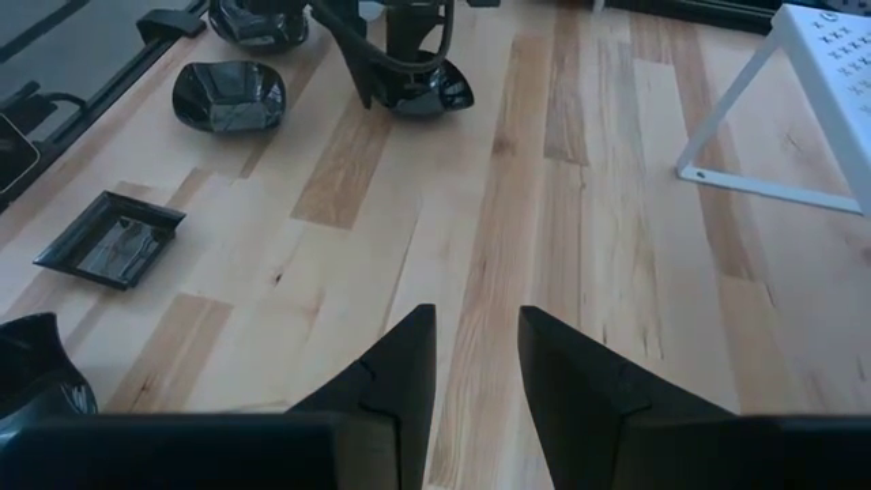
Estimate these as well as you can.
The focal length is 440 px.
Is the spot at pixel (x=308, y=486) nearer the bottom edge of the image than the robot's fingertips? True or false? true
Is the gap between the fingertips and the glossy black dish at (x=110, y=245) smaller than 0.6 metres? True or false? true
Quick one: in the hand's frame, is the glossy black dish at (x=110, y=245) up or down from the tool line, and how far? 0.043 metres down
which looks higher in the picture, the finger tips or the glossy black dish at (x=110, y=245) the glossy black dish at (x=110, y=245)
